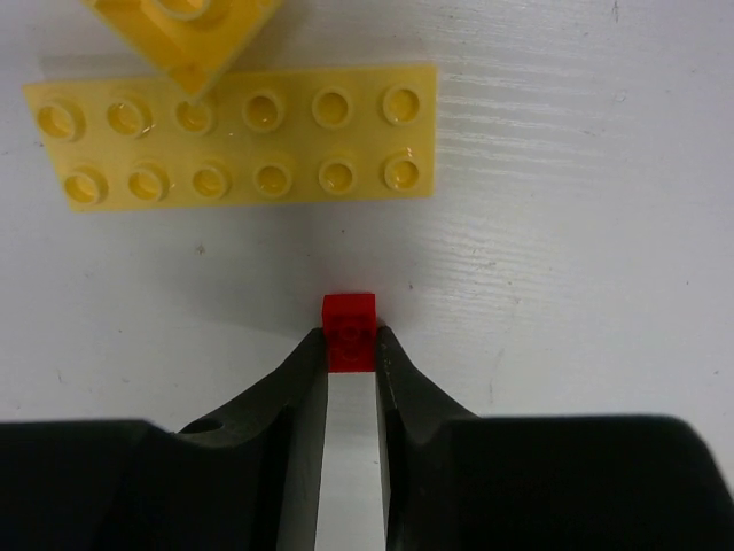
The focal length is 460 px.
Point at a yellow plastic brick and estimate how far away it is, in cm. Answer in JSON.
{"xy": [319, 134], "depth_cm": 10.3}
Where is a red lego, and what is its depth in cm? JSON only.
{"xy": [348, 315], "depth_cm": 13.5}
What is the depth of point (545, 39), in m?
0.105
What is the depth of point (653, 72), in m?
0.109
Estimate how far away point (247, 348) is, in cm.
15.3
